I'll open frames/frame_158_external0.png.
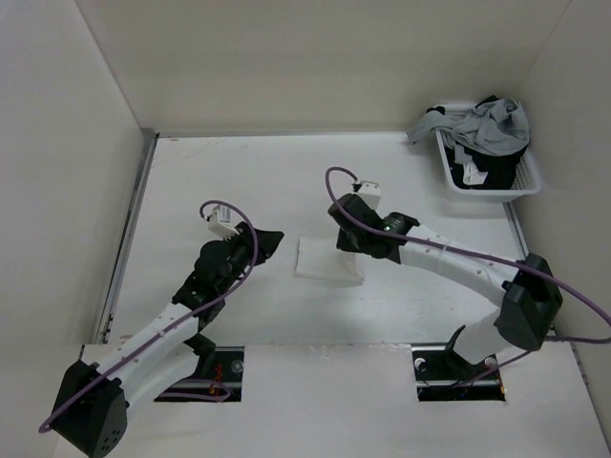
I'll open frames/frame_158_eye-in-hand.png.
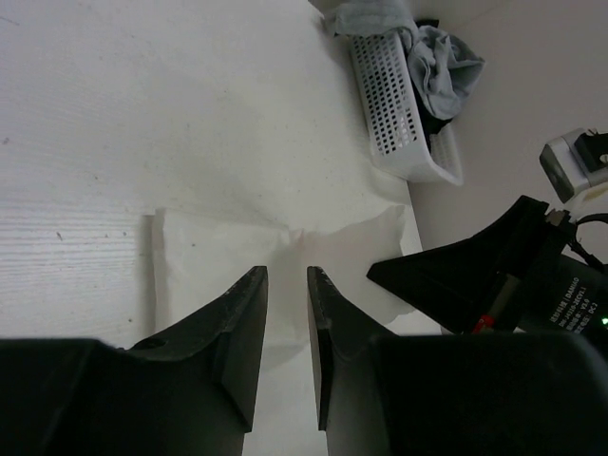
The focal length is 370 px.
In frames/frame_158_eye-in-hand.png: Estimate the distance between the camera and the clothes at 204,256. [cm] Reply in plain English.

In camera coordinates, the clothes at 204,256 have a depth of 32.3 cm.

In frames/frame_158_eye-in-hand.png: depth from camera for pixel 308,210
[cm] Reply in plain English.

In camera coordinates, pixel 308,210 has a depth of 46.9 cm.

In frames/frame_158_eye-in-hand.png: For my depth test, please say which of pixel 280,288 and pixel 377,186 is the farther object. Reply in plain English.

Between pixel 280,288 and pixel 377,186, the greater distance from the camera belongs to pixel 377,186.

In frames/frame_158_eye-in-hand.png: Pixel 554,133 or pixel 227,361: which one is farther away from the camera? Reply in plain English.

Between pixel 554,133 and pixel 227,361, the object deeper in the scene is pixel 554,133.

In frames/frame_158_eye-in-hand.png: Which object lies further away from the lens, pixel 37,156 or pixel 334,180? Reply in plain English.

Of the two, pixel 37,156 and pixel 334,180, the farther is pixel 334,180.

